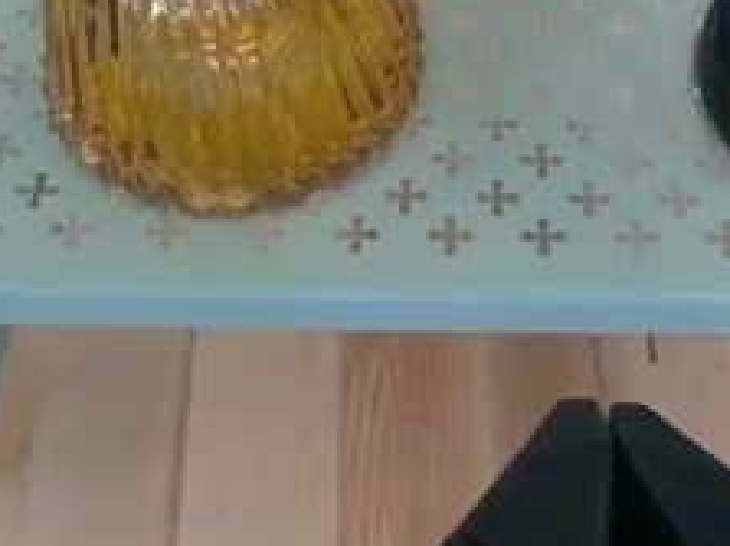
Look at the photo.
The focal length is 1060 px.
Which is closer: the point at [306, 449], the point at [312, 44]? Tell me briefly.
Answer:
Should be the point at [312, 44].
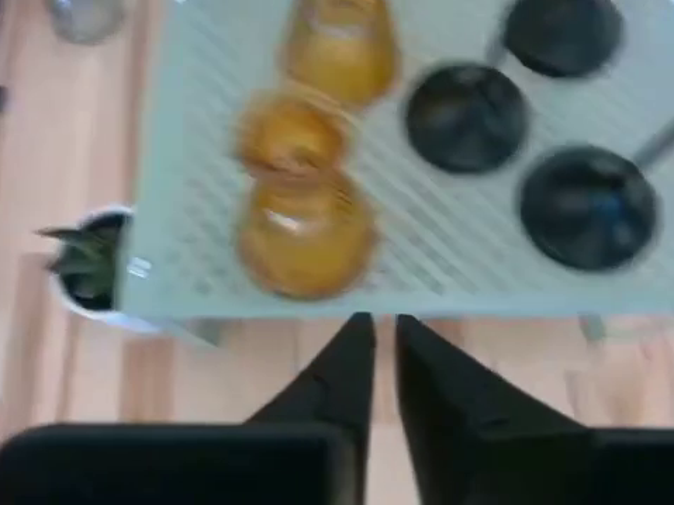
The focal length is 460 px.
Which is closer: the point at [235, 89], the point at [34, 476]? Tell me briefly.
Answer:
Should be the point at [34, 476].
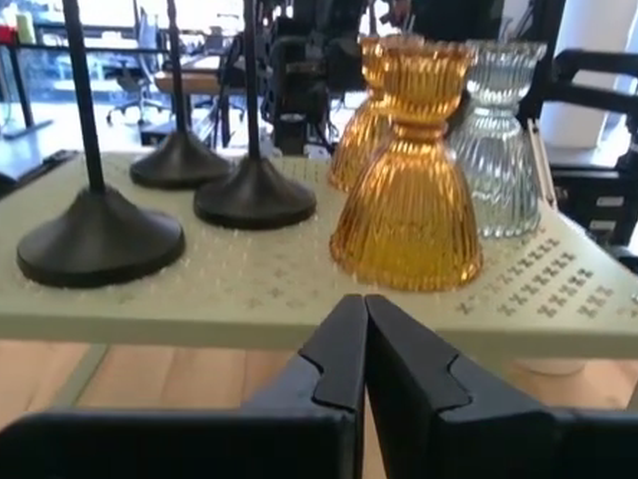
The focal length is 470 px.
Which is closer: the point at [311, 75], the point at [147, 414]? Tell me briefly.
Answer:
Should be the point at [147, 414].
